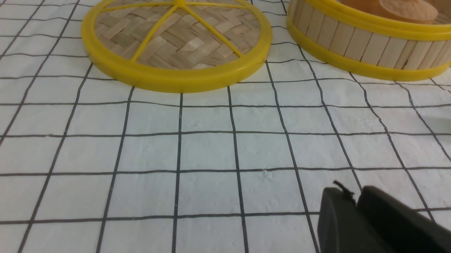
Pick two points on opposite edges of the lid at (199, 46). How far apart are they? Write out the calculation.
Physical size ≈ 19.8 cm
Opposite edges: (85, 46), (270, 46)
Apparent size = 270 - 85 = 185 px
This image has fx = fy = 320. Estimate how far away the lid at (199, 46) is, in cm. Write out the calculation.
Depth = focal length × physical size / apparent size = 320 × 19.8 / 185 = 34.2 cm
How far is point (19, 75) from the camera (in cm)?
31.4
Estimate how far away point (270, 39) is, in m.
0.375
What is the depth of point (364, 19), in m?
0.327
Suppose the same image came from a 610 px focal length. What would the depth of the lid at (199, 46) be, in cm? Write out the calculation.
Depth = focal length × physical size / apparent size = 610 × 19.8 / 185 = 65.3 cm
